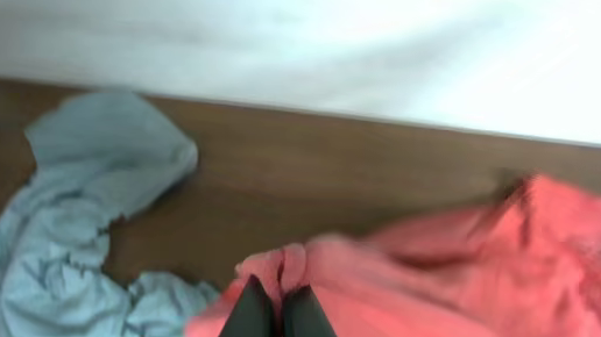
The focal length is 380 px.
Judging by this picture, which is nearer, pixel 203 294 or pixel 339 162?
pixel 203 294

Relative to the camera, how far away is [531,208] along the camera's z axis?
522 millimetres

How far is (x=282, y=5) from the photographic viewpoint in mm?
429

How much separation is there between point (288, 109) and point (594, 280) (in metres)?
0.464

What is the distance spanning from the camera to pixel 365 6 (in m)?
0.422

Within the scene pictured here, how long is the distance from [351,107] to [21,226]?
1.525 feet

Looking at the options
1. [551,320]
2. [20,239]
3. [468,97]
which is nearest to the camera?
[20,239]

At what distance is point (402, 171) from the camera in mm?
557

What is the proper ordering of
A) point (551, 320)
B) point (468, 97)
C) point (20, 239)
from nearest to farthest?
1. point (20, 239)
2. point (551, 320)
3. point (468, 97)

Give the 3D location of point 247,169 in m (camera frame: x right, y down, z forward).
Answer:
(-0.075, 0.001, 0.533)

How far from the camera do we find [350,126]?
0.587 m

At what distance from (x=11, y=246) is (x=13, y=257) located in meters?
0.024

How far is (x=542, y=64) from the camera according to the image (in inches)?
18.81

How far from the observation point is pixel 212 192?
51.1cm

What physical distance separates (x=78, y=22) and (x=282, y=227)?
379 mm

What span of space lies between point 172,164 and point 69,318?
214 mm

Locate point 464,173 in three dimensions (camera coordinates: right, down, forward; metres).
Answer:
(0.239, 0.007, 0.565)

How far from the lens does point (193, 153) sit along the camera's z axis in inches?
20.60

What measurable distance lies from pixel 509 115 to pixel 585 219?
0.172 meters

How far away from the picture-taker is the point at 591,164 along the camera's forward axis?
59.6cm

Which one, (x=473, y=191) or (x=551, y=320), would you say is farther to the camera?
(x=473, y=191)

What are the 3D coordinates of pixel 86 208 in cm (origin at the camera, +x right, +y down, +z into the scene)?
(-26.4, 5.0, 45.5)
